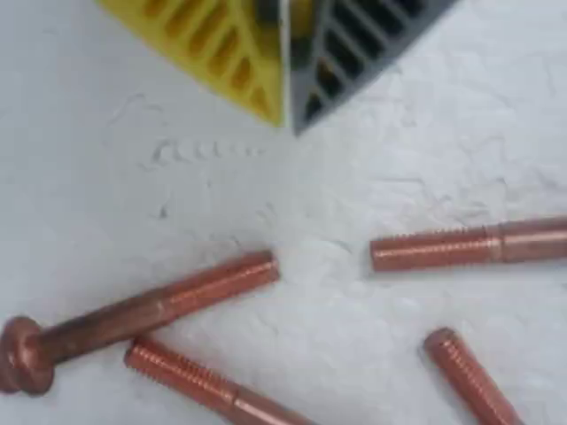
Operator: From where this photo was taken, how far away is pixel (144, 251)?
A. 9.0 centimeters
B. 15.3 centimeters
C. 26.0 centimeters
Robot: B. 15.3 centimeters
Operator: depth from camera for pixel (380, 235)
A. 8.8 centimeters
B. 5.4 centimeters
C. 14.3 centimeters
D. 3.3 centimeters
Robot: C. 14.3 centimeters
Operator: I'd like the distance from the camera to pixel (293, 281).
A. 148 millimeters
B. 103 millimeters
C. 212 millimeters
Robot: A. 148 millimeters
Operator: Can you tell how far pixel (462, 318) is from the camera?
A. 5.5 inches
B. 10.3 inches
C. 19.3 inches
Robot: A. 5.5 inches
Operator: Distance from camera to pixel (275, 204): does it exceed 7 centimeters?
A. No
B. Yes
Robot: B. Yes
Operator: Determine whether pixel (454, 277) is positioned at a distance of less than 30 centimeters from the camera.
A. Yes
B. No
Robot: A. Yes
